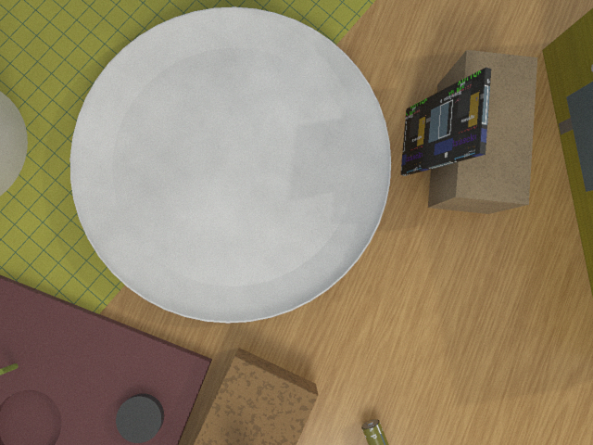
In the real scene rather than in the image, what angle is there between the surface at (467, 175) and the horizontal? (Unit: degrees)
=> 0 deg.
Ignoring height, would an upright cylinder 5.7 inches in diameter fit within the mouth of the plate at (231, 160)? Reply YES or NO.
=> YES.
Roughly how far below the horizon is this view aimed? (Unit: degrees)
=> 85 deg.
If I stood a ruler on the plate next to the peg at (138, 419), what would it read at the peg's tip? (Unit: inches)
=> 0.3 inches.
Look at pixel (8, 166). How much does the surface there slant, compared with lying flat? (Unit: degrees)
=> 85 deg.
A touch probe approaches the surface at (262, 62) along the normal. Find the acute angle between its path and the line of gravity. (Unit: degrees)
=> 0 deg.
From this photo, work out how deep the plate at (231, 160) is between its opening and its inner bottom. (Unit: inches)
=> 0.6 inches.
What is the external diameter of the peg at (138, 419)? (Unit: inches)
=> 1.3 inches.
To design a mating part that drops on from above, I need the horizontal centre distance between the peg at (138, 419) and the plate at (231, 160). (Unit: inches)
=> 7.9 inches.
